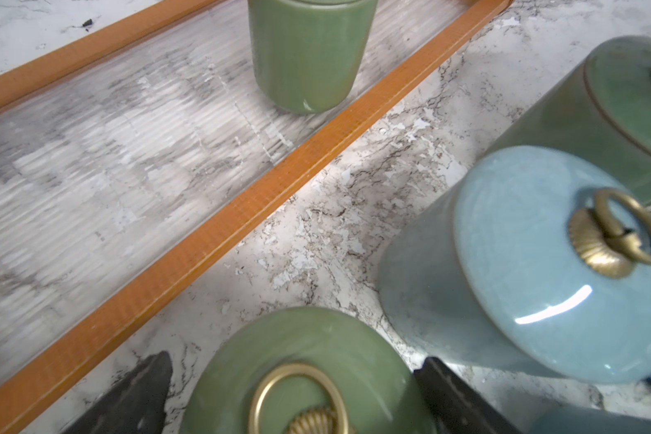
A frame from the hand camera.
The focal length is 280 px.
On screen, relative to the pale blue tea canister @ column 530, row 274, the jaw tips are lower.
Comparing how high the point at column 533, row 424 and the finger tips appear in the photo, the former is lower.
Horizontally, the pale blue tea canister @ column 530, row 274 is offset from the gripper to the right.
